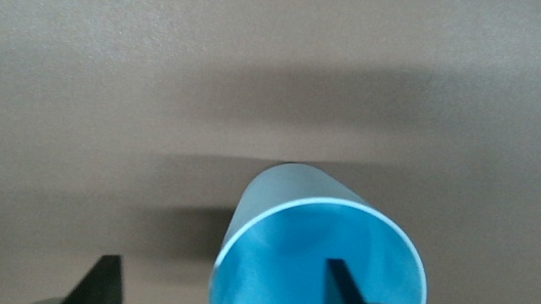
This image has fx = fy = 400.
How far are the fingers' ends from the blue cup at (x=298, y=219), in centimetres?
6.7 centimetres

